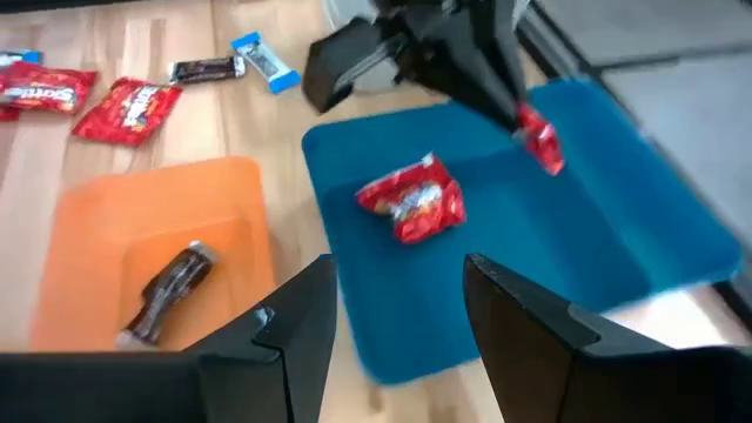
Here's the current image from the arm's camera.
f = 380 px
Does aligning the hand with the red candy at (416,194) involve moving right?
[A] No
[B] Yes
B
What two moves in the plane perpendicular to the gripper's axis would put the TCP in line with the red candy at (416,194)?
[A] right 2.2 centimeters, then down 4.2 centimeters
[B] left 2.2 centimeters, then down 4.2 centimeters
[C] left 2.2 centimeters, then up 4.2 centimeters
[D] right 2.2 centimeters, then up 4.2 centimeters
A
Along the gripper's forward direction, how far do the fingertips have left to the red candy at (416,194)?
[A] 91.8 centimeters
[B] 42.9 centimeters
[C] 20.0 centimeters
C
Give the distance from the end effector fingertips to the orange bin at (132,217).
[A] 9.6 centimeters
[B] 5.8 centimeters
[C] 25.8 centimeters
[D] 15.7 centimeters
C
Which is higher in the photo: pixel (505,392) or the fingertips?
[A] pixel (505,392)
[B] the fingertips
B
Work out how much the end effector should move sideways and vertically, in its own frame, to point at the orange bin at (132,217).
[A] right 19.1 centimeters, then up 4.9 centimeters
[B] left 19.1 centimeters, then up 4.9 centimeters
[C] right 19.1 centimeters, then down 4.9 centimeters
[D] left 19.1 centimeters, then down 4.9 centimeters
D
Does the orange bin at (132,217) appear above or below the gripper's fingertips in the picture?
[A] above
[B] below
A
